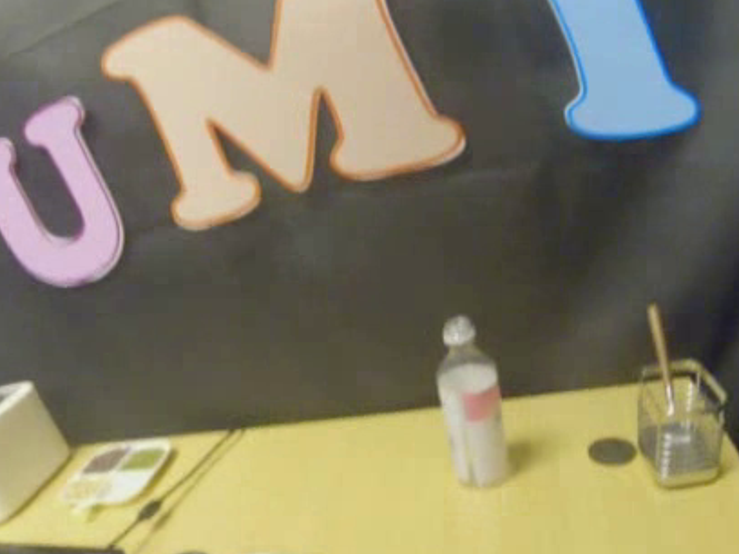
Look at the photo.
The extra depth of pixel <31, 326> over pixel <499, 419> is 8.8 inches.
Going straight from pixel <495, 429> to pixel <366, 310> covers 9.8 inches.
Pixel <386, 210> has a depth from the camera of 27.2 inches.
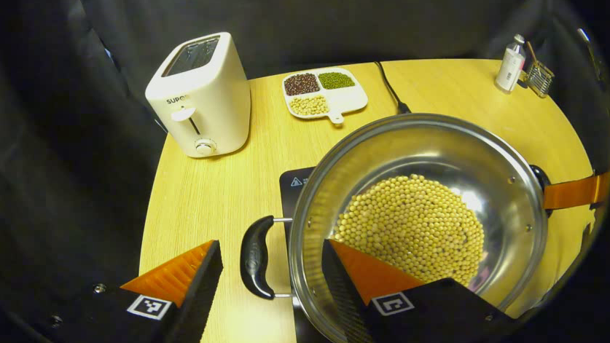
The extra depth of pixel <290, 36> over pixel <372, 145> is 7.4 inches.
Going straight from pixel <149, 158> to pixel <370, 163> covers 23.1 inches.
Pixel <248, 58> has a depth from the camera of 17.5 inches.
